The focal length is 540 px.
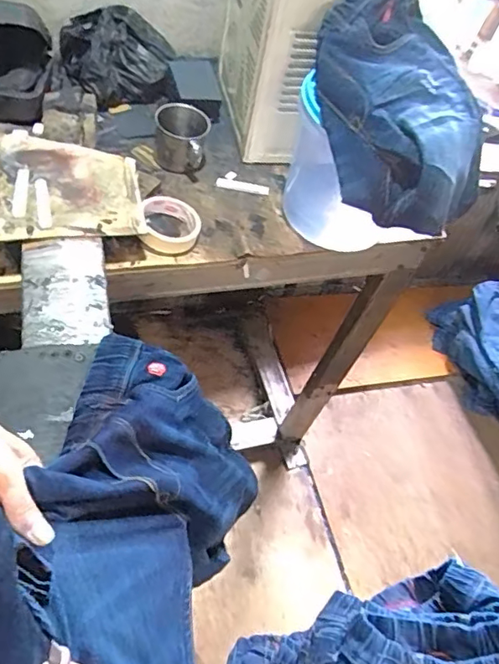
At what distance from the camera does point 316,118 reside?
2.239 ft

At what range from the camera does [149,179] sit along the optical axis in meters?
0.823

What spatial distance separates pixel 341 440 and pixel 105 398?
1196 millimetres

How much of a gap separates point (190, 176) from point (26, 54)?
30.6cm

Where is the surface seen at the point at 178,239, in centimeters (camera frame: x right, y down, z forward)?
(-10.1, -12.9, 74.8)

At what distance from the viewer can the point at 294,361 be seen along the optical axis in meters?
1.839

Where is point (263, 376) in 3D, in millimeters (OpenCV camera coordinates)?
(41, 134, 1639)

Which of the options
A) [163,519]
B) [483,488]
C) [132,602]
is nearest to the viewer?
[132,602]

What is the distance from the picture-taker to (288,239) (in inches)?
32.71

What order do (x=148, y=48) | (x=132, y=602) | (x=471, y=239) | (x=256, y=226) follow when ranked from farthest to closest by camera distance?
(x=471, y=239)
(x=148, y=48)
(x=256, y=226)
(x=132, y=602)

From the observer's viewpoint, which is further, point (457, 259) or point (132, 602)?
point (457, 259)

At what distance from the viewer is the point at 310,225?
853 mm

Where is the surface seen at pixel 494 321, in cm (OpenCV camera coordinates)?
(78.8, -3.6, 178.2)

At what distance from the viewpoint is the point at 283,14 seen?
738mm

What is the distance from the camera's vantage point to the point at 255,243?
0.806 meters

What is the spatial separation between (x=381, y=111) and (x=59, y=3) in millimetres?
708

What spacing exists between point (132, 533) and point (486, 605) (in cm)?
50.7

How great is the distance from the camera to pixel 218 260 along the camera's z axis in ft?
2.544

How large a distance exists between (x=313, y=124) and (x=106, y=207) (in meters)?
0.293

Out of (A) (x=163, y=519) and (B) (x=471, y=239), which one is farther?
(B) (x=471, y=239)

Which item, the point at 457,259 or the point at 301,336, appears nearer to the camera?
the point at 301,336

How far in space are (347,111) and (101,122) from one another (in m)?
0.457

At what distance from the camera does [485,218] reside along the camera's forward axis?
193.6cm
